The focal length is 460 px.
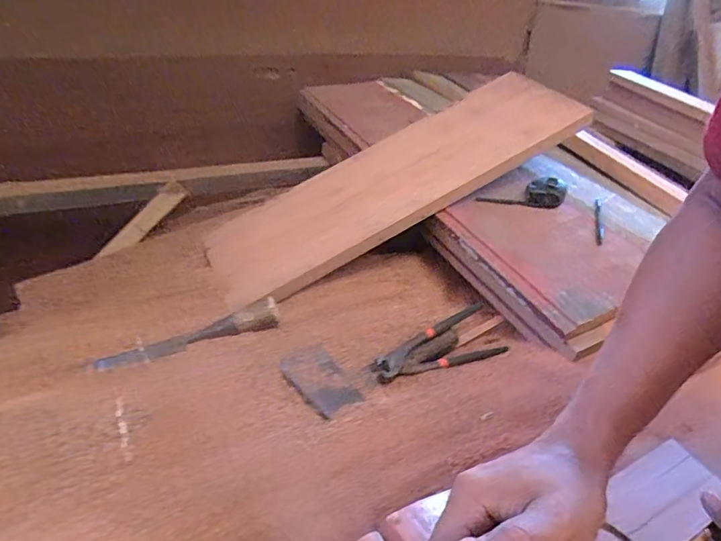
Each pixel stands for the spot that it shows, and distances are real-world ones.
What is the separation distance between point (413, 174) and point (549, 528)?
69.0cm

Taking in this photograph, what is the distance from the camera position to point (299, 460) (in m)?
0.487

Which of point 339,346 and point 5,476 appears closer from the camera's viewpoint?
point 5,476

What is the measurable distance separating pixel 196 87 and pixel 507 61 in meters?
1.179

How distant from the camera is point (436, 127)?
916 millimetres

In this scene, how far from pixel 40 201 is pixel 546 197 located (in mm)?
988

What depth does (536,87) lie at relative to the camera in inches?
36.45

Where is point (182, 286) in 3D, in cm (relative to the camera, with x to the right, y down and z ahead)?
(-29.2, 2.7, 75.8)

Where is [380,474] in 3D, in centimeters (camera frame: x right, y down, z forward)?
(2.1, 21.3, 48.1)

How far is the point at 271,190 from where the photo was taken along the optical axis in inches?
47.95

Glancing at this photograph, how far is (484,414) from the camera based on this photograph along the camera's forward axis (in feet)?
1.733

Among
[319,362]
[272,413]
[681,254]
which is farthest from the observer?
[319,362]

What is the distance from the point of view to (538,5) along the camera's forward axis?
172.9 cm

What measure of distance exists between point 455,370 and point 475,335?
10.3 centimetres

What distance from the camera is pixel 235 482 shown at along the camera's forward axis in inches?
18.55

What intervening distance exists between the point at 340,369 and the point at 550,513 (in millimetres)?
378

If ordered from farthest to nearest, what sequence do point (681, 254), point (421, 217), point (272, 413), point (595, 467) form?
point (421, 217)
point (272, 413)
point (681, 254)
point (595, 467)

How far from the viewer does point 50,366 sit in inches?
24.53

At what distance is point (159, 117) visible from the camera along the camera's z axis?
1.030m

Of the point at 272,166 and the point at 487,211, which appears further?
the point at 272,166

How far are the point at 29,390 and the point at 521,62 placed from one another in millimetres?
1821

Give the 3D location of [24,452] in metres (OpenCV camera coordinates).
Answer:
(-0.354, 0.192, 0.486)

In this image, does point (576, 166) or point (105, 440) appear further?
point (576, 166)
